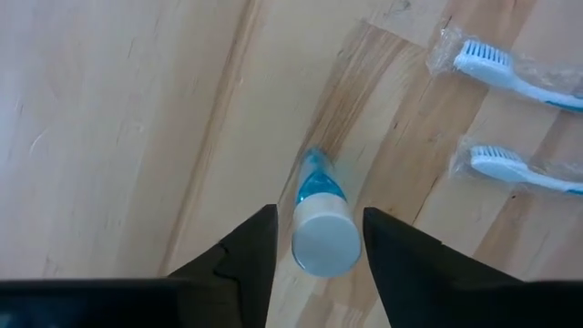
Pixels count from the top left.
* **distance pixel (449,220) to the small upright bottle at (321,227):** 0.131 m
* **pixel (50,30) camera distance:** 0.161 m
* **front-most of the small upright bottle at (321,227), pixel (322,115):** The small upright bottle at (321,227)
